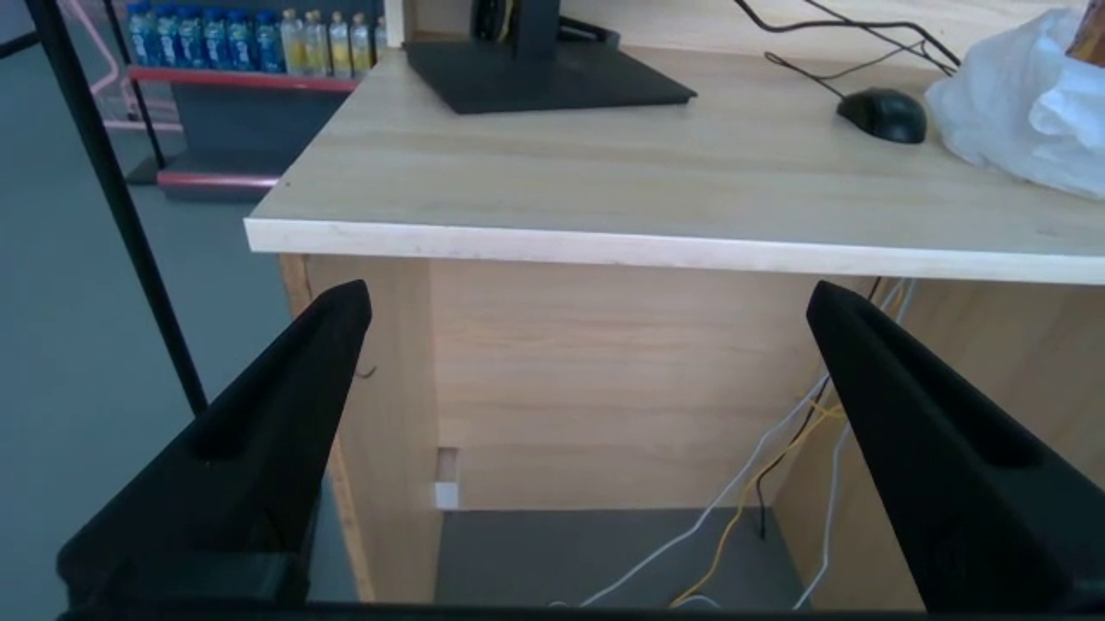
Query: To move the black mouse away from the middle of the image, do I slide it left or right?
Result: right
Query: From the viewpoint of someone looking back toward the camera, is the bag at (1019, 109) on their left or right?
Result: left
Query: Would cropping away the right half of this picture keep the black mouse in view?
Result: no
